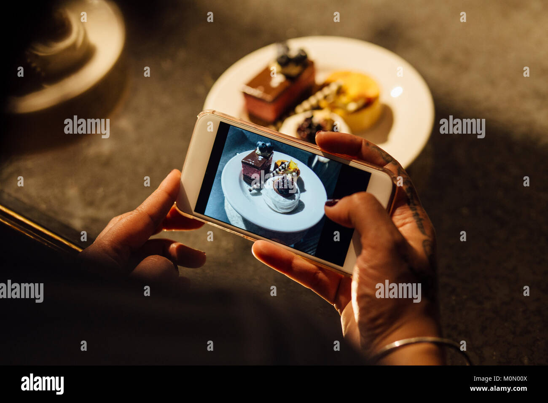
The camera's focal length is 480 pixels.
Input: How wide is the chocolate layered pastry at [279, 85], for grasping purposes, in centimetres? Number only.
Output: 4.9
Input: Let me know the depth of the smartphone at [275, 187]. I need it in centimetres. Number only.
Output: 32.4
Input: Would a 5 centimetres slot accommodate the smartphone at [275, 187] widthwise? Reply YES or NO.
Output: NO
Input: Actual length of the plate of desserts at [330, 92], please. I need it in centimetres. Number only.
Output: 21.7
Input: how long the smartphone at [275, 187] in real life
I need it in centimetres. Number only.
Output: 14.3
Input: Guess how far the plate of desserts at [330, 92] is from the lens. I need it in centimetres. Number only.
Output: 47.9
